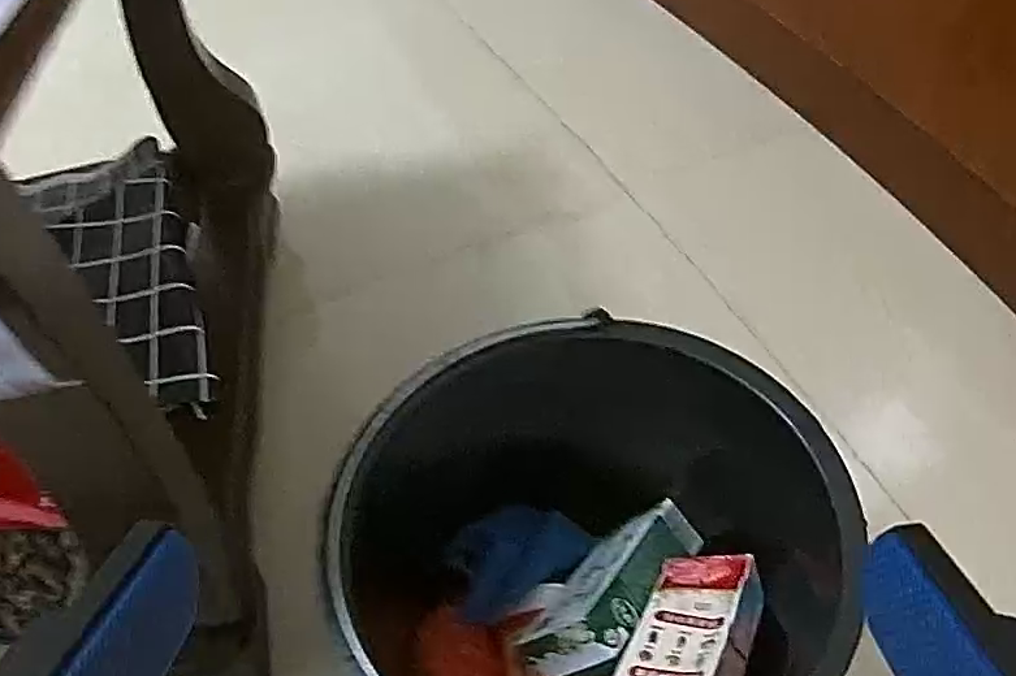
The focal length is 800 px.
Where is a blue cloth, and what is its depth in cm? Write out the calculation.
Position in the image: (522, 547)
Opposite edges: (486, 516), (532, 587)
Size in pixels = √((532 − 486)² + (587 − 516)²) = 85 px
Real size ≈ 5.0 cm
Depth = focal length × real size ÷ size in pixels = 800 × 5.0 ÷ 85 = 47.1 cm
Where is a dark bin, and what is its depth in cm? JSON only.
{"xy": [595, 419], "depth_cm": 43.8}
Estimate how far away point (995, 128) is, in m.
0.65
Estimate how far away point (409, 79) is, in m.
0.99
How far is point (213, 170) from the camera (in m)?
0.71
